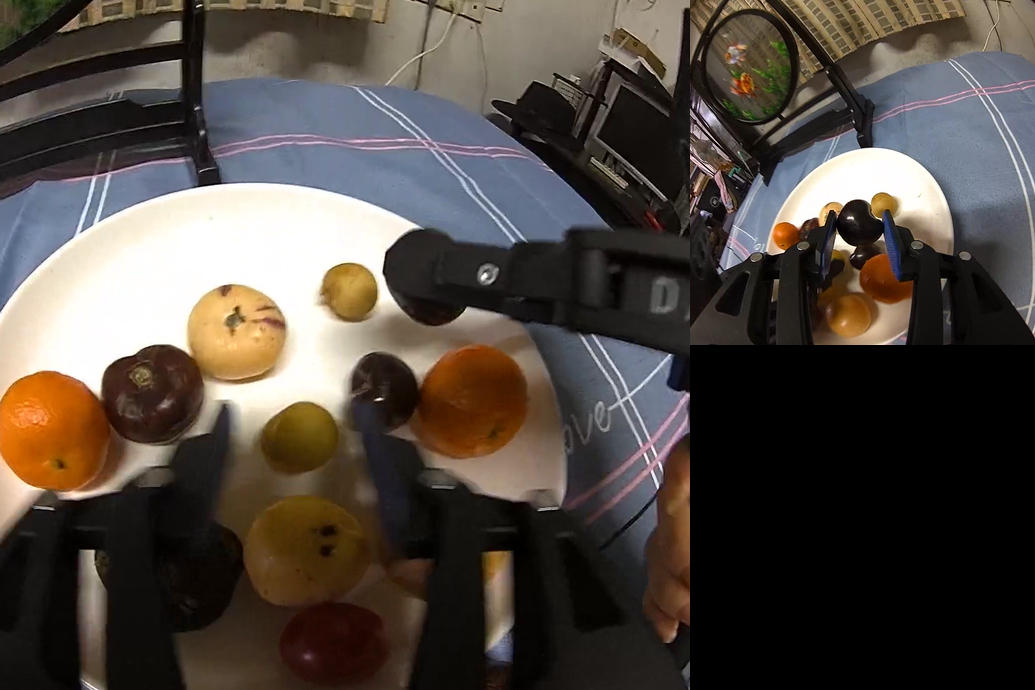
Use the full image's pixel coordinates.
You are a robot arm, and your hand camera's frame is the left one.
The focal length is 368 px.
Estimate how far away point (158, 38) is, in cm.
63.8
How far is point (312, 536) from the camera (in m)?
0.085
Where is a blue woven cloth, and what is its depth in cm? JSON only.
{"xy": [355, 133], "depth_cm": 32.0}
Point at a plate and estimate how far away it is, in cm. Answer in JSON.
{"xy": [294, 223], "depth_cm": 20.5}
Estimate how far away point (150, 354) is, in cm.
13.5
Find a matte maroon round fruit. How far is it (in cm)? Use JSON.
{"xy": [151, 393], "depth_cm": 12.4}
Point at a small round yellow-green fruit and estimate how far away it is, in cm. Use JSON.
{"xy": [299, 438], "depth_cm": 12.3}
